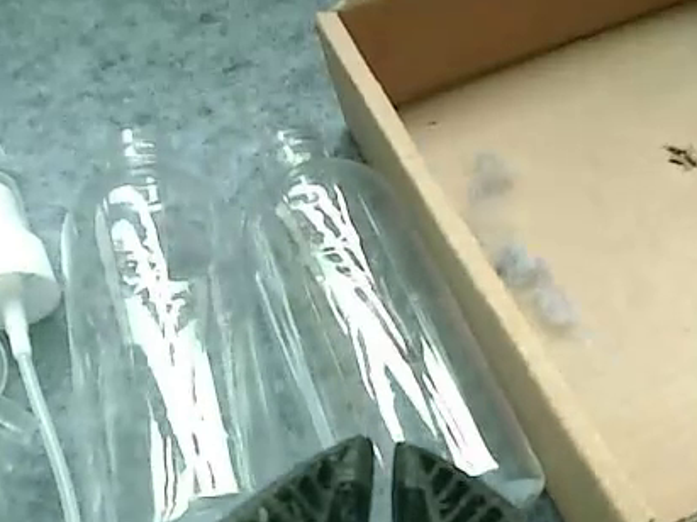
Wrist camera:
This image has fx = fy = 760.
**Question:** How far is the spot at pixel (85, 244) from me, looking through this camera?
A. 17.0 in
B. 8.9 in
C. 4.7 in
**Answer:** B

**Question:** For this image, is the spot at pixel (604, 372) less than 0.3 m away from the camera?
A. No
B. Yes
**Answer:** B

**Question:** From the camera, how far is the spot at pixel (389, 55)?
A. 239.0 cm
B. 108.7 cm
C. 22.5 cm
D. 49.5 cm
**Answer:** C

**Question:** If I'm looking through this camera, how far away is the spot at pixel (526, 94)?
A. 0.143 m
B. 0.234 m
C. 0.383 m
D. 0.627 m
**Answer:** B

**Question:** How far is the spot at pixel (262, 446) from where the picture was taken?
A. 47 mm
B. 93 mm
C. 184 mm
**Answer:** C

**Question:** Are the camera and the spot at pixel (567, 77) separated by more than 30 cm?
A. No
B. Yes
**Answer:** A

